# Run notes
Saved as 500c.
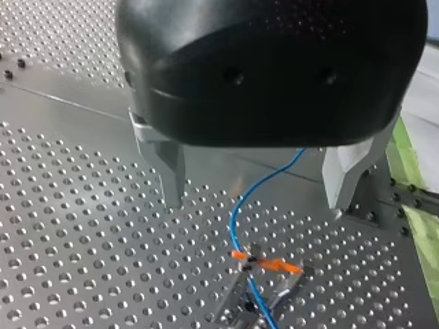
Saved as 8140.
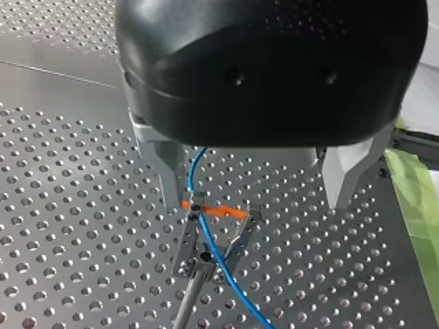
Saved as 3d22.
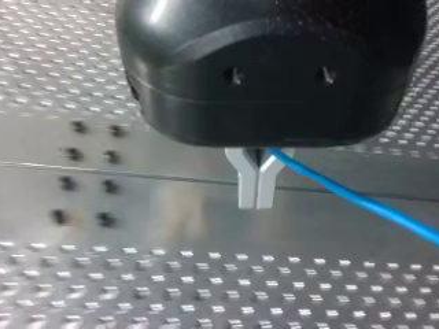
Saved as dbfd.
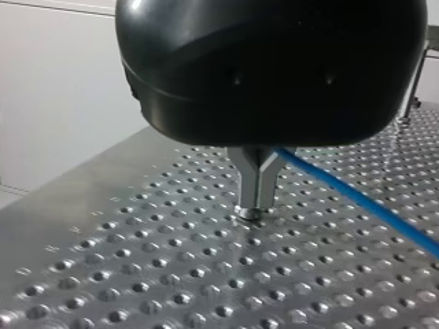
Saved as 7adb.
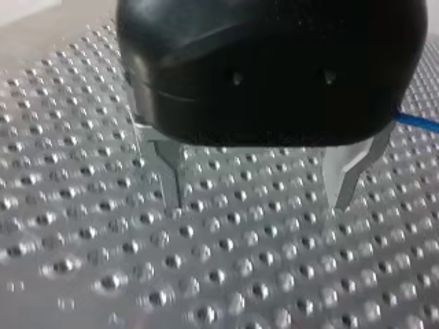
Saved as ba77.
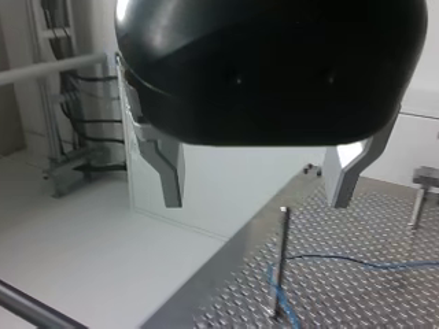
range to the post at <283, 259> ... 0.486 metres
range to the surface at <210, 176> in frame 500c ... 0.468 metres
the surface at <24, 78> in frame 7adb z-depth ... 0.281 metres
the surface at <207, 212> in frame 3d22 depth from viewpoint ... 0.322 metres
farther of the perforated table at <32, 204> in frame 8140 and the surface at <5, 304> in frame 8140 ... the perforated table at <32, 204> in frame 8140
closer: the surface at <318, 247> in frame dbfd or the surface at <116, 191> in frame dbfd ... the surface at <318, 247> in frame dbfd
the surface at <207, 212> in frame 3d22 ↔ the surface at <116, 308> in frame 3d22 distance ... 0.098 metres
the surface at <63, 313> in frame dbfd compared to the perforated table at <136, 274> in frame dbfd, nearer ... the surface at <63, 313> in frame dbfd
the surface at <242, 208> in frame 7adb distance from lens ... 0.221 metres
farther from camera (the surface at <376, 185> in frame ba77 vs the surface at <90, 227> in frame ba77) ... the surface at <90, 227> in frame ba77
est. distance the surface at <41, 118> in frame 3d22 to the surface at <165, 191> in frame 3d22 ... 0.124 metres
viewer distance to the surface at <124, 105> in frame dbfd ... 1.323 metres
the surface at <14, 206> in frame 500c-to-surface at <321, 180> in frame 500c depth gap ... 0.152 metres
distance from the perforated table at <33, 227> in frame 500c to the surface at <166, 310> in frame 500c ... 0.136 metres
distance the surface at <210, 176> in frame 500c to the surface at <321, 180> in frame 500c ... 0.148 metres
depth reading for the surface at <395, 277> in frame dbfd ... 0.216 metres
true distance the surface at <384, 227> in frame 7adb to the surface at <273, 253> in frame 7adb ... 0.076 metres
